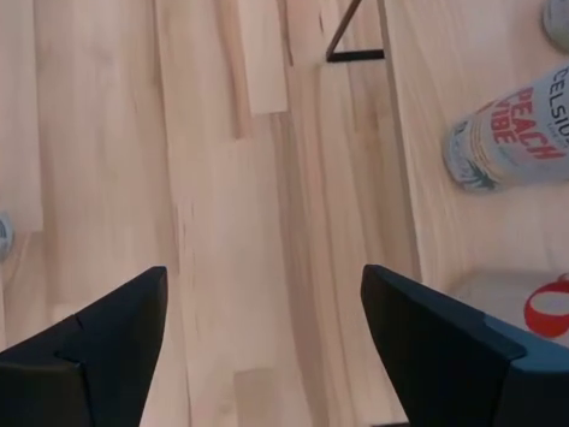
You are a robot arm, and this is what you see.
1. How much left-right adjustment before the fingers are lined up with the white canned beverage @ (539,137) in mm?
right 141
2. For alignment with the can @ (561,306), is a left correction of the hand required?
No
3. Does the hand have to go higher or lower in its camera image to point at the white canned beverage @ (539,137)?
up
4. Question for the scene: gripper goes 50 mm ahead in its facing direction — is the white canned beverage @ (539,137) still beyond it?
Yes
